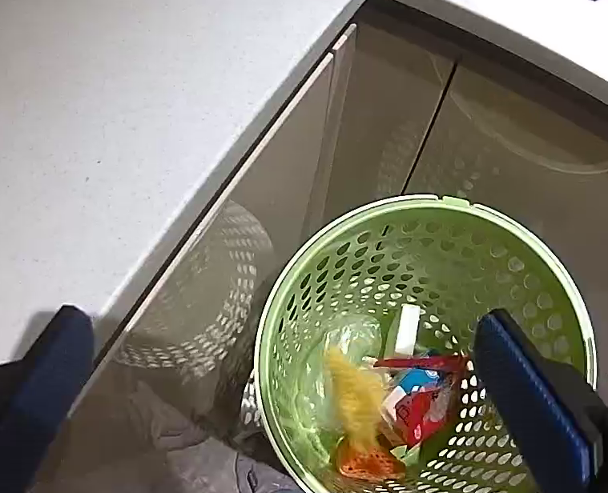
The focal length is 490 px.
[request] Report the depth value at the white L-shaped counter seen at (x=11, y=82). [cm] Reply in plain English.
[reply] From where the picture was taken, the white L-shaped counter seen at (x=11, y=82) is about 23.1 cm away.
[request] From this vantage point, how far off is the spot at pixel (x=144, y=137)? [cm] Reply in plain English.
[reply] Looking through the camera, the spot at pixel (x=144, y=137) is about 22.0 cm away.
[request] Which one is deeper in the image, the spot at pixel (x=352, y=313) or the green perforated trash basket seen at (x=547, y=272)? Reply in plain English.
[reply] Between the green perforated trash basket seen at (x=547, y=272) and the spot at pixel (x=352, y=313), the more distant from the lens is the spot at pixel (x=352, y=313).
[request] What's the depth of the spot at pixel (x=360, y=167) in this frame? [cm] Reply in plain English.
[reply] Relative to the camera, the spot at pixel (x=360, y=167) sits at a depth of 49.3 cm.
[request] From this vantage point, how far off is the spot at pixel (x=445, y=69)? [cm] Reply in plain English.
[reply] The camera sees the spot at pixel (x=445, y=69) at a depth of 33.5 cm.
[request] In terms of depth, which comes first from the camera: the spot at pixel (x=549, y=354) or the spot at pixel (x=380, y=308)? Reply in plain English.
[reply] Of the spot at pixel (x=549, y=354) and the spot at pixel (x=380, y=308), the camera is closer to the spot at pixel (x=549, y=354).
